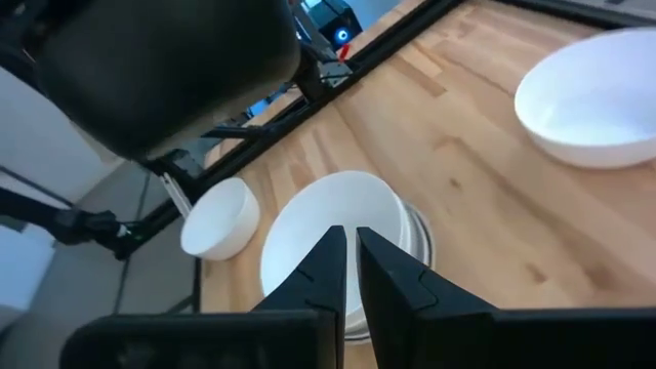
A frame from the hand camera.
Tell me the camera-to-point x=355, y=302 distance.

27.7 cm, roughly.

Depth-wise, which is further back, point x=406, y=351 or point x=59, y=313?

That would be point x=59, y=313.

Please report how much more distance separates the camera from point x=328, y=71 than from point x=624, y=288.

43.8 cm.

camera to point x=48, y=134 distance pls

That's 371.9 cm.

